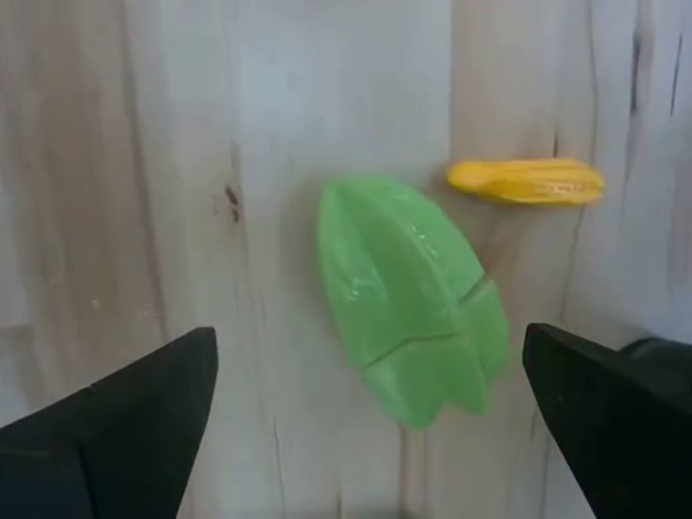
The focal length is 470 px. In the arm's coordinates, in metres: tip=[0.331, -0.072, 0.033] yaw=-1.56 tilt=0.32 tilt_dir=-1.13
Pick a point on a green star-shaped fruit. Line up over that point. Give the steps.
Green star-shaped fruit: pixel (413, 294)
Where the gripper would land: (345, 314)
Offset right in the image ≈ 0.019 m
Offset up in the image ≈ 0.005 m
Image right, in the arm's axes = (cos(yaw), sin(yaw)) = (cos(-1.56), sin(-1.56)) = (0.011, -1.000)
Image up, in the arm's axes = (-sin(yaw), cos(yaw)) = (1.000, 0.011)
Move = offset right × image right + offset up × image up = 0.019 × (0.011, -1.000) + 0.005 × (1.000, 0.011) = (0.005, -0.019) m
New position = tip + move = (0.331, -0.072) + (0.005, -0.019) = (0.336, -0.091) m
Distance to move = √(0.005² + (-0.019)²) = 0.01965 m
Lined up already (within 0.02 m)? 0.01965 < 0.02, so yes
